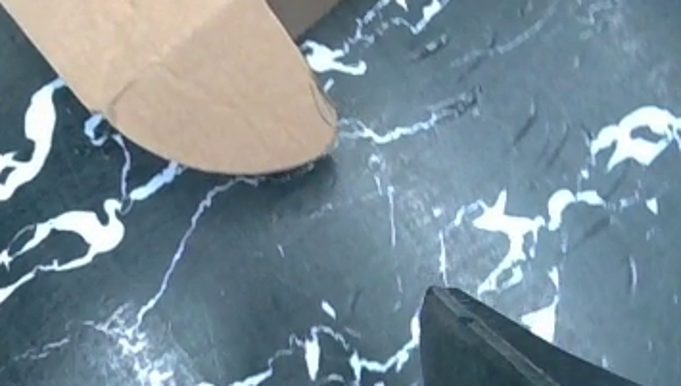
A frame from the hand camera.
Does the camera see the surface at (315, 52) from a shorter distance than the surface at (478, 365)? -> no
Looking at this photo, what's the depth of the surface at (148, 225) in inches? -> 11.3in
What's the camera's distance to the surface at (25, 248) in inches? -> 11.3in
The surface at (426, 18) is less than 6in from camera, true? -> no
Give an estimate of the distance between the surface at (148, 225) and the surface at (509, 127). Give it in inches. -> 5.0in
